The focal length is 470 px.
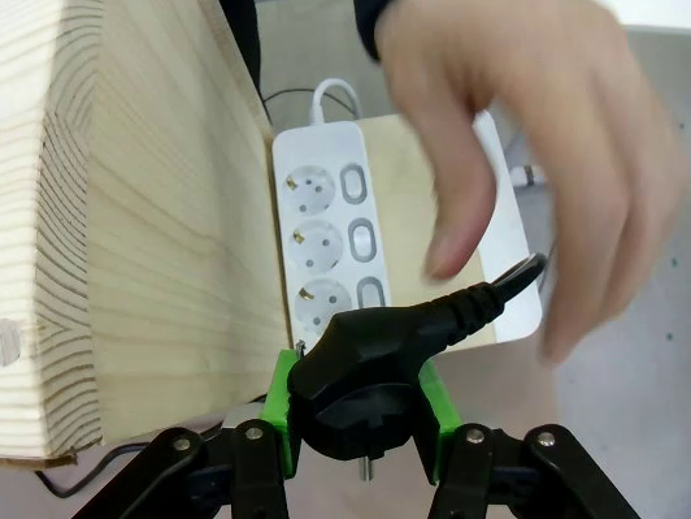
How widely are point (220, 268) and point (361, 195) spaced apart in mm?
163

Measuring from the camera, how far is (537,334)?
38.9 cm

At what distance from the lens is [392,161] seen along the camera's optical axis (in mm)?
368

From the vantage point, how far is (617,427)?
3.902 feet

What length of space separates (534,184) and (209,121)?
131.1cm

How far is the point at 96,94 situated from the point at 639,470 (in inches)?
62.74

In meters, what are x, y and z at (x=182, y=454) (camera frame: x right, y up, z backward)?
(-0.035, -0.042, -0.091)

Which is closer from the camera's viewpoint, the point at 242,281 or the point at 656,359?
the point at 242,281

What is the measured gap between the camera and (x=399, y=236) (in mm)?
356

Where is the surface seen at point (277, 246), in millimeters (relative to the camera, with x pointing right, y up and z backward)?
(-47, 9, -323)

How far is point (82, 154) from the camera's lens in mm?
85

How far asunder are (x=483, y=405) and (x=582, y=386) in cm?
105.4

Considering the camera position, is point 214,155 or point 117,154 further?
point 214,155

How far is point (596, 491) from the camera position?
0.077m

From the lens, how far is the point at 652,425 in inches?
46.32

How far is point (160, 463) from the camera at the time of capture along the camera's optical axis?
0.088 meters

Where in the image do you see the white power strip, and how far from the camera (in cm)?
(334,238), 32.0 cm

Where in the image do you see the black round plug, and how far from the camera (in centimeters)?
(356,388), 11.8 centimeters

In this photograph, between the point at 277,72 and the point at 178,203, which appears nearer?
the point at 178,203
